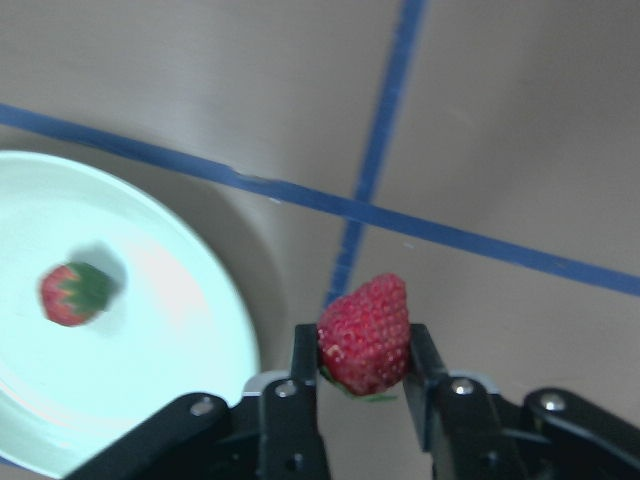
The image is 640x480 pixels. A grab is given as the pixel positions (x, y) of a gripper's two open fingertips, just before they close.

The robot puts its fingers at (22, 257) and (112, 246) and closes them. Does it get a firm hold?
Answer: No

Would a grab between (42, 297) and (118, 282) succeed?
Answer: Yes

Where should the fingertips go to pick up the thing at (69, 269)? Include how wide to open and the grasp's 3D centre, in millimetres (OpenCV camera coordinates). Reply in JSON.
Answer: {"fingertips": [[36, 294], [124, 288]], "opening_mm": 50, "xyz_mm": [-129, 28, 243]}

